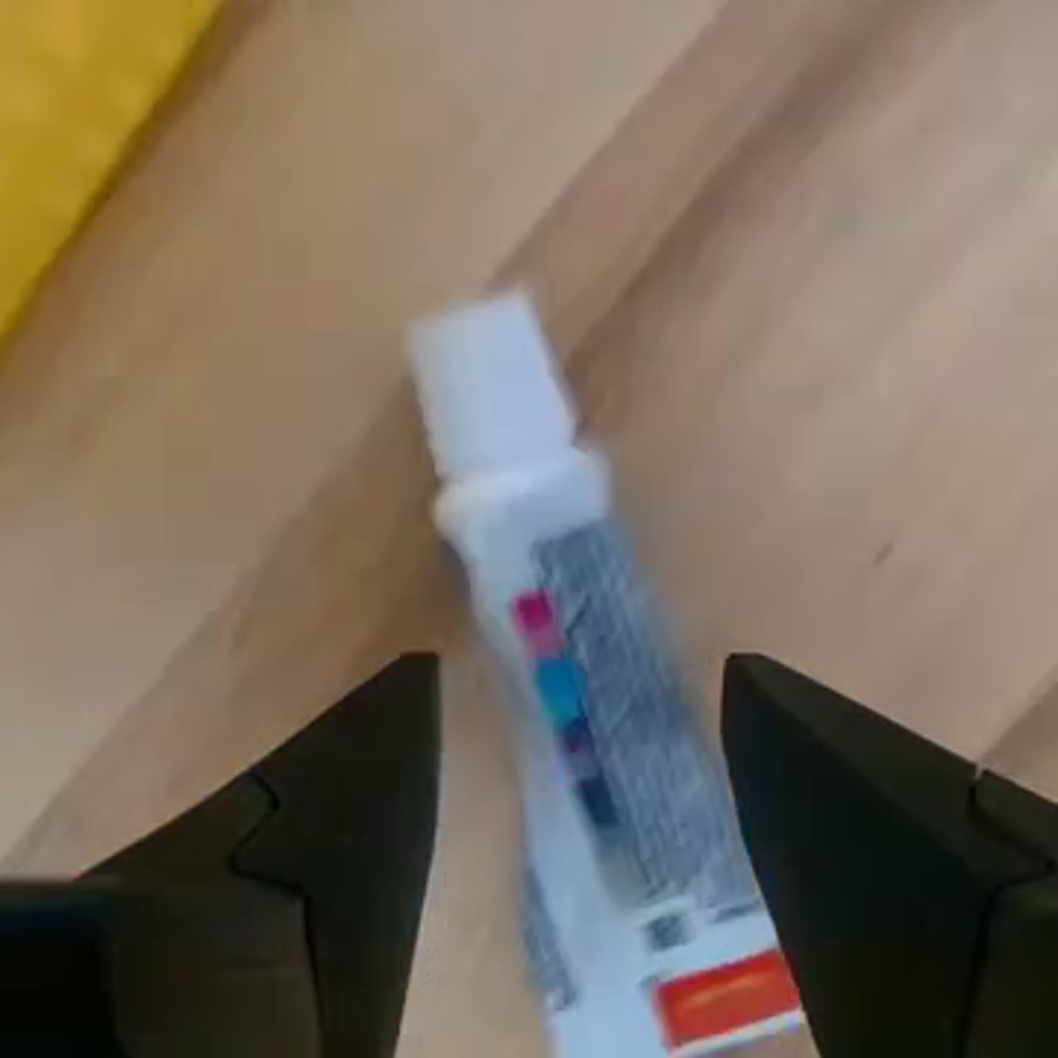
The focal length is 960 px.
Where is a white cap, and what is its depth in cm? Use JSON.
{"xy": [498, 407], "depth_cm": 10.7}
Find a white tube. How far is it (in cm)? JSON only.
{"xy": [659, 971], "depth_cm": 12.4}
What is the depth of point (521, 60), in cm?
11.8
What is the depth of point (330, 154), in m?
0.119
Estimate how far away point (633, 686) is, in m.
0.114
